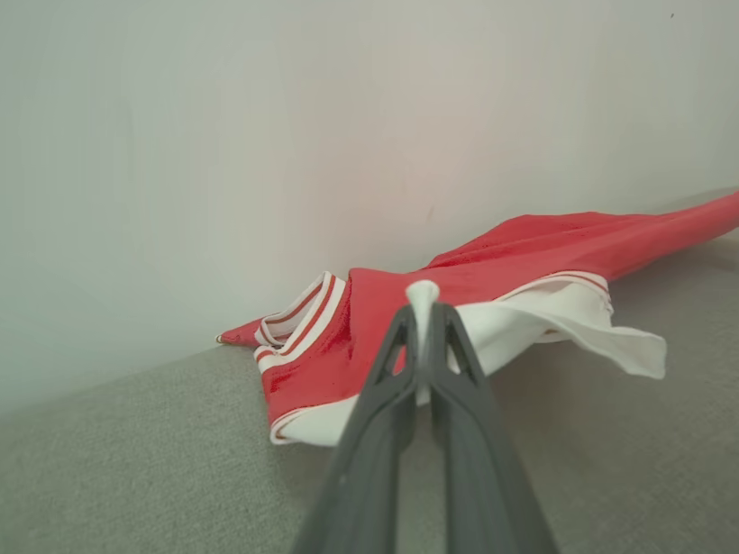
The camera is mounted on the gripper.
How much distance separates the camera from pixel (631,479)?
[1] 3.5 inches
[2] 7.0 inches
2
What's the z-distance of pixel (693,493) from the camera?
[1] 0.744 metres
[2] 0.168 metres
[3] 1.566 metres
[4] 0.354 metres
2
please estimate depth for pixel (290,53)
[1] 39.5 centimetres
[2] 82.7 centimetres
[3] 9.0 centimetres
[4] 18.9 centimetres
1
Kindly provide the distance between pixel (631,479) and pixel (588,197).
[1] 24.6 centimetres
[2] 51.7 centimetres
2
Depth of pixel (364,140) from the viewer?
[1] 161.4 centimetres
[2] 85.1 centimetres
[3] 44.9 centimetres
3
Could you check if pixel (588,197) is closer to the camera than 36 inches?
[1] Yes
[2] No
1
